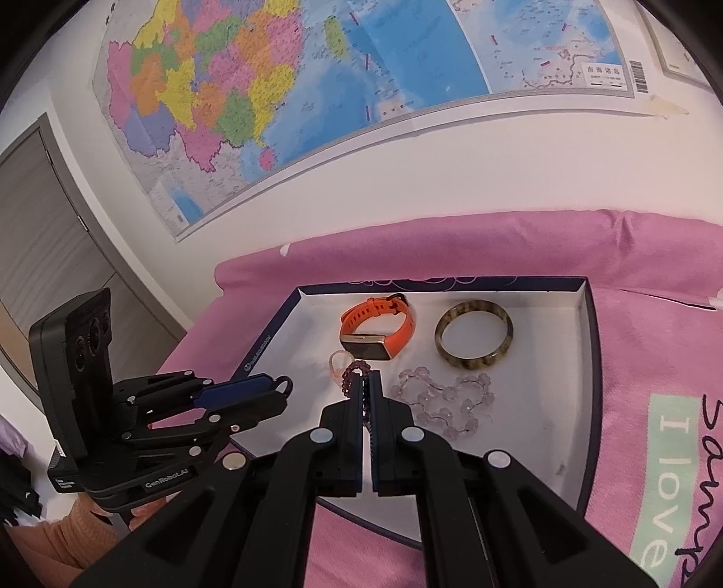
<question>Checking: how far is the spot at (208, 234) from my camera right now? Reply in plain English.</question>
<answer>I'd estimate 52.3cm.</answer>
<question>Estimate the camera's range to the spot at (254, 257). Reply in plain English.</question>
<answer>I'd say 47.2cm.</answer>
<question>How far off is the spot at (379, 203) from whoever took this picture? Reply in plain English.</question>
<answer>Depth: 29.7cm.</answer>
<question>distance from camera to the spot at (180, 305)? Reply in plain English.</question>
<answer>Around 120.0cm.</answer>
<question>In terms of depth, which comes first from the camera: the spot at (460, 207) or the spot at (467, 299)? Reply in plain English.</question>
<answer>It's the spot at (467, 299).</answer>
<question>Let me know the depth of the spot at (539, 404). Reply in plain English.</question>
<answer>I'd say 14.2cm.</answer>
